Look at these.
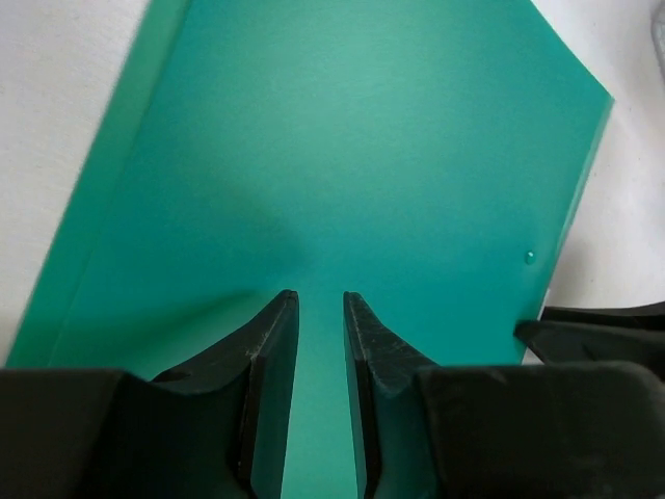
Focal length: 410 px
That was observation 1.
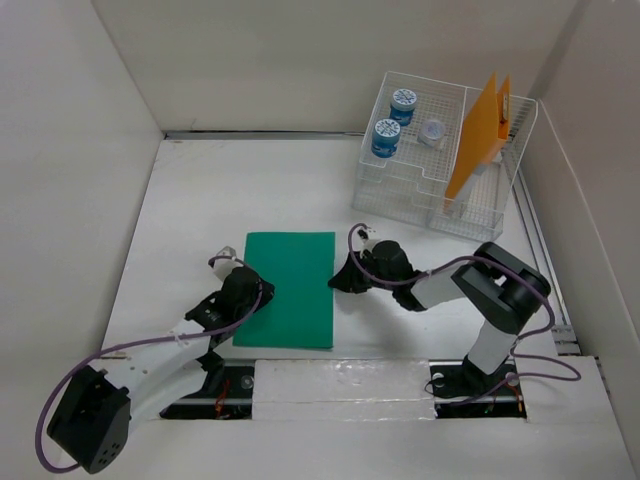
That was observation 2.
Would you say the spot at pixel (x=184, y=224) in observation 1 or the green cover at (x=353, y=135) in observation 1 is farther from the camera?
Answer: The green cover at (x=353, y=135) in observation 1.
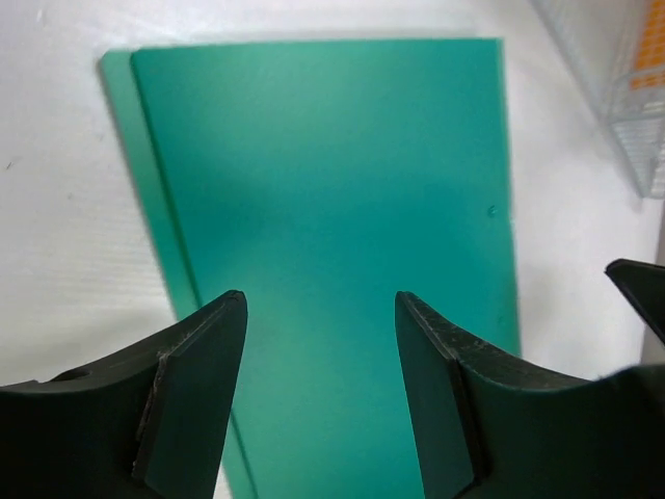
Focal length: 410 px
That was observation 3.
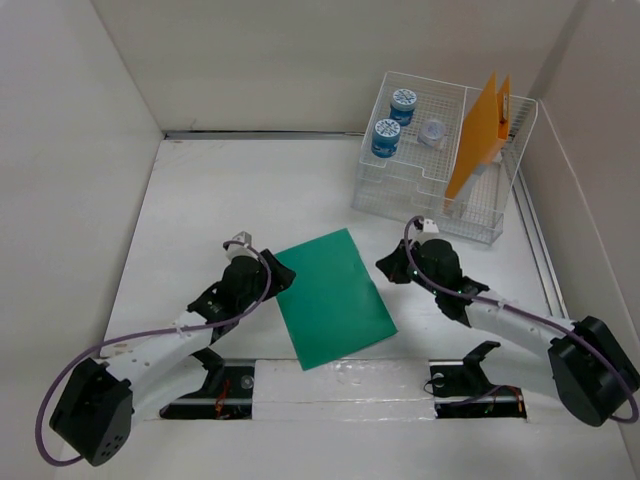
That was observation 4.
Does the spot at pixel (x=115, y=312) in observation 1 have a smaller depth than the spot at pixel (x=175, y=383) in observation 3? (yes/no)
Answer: No.
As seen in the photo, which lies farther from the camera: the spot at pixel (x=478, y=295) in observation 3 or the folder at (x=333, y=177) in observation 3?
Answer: The spot at pixel (x=478, y=295) in observation 3.
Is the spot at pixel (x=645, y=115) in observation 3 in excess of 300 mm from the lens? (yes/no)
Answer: Yes.
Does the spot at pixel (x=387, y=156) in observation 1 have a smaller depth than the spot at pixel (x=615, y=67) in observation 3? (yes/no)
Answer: Yes.
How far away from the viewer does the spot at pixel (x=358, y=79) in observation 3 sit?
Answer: 224 mm.
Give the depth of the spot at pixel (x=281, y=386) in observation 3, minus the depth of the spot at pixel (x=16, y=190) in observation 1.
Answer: 97 mm.
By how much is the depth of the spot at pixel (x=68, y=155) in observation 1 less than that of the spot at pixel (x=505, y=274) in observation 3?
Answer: 216 mm.
